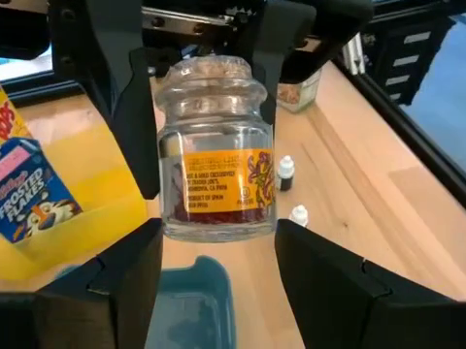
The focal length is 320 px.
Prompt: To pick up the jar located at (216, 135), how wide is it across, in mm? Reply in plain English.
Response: A grasp on the jar located at (216, 135) requires a jaw opening of about 36mm.

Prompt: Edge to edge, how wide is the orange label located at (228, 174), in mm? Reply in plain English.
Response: The real-world width of the orange label located at (228, 174) is close to 18mm.

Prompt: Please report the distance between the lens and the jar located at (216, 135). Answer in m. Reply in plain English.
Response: The jar located at (216, 135) sits 0.092m from the camera.

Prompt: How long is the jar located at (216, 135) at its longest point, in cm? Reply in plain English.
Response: Judging from the image, the jar located at (216, 135) is about 5.7cm long.

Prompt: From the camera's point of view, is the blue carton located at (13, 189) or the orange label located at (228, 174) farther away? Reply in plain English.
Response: Comparing how far the orange label located at (228, 174) and the blue carton located at (13, 189) are from the camera, the farther is the blue carton.

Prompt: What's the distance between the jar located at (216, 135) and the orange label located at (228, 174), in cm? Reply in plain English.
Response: Straight-line distance, the jar located at (216, 135) to the orange label located at (228, 174): 1.2cm.

